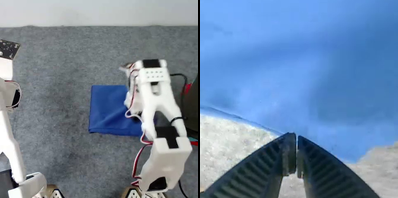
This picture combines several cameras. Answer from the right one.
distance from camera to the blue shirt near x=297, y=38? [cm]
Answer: around 13.3 centimeters
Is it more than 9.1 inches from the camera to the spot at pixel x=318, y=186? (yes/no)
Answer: no
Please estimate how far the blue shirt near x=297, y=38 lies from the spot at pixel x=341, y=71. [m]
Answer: around 0.028 meters
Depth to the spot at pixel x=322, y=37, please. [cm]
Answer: around 13.5 centimeters
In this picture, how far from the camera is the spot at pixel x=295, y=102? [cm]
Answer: around 15.7 centimeters
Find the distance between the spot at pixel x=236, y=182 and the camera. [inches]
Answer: around 3.9 inches
